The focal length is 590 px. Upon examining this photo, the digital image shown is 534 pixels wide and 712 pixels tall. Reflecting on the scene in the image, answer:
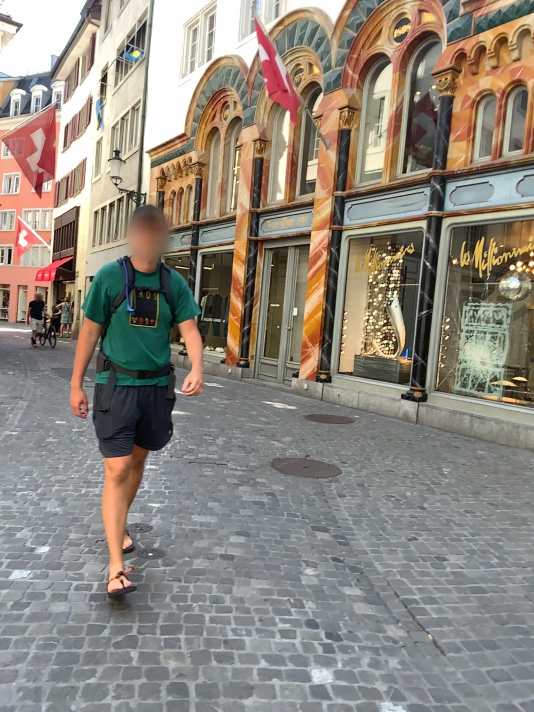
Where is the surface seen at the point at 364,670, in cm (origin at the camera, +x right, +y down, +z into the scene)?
(39, 129, 241)

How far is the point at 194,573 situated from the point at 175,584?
18cm

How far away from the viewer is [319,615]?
111 inches

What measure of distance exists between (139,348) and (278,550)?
1.50 meters

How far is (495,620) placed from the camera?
294 cm

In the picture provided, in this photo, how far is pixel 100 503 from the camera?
3691 millimetres

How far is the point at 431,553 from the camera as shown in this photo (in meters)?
3.75

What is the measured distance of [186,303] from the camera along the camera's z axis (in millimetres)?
3178

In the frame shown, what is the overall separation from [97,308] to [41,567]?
1359 millimetres

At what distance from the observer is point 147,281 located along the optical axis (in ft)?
10.1

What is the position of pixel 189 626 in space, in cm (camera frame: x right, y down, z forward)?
(-34, 118, 258)

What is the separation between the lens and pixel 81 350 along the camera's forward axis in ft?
10.2

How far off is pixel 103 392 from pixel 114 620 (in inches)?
42.3

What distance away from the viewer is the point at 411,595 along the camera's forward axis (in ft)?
10.3

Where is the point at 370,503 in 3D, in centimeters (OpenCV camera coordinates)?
(81, 118, 469)

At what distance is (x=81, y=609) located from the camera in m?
2.65

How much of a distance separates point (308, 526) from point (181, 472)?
4.51 feet
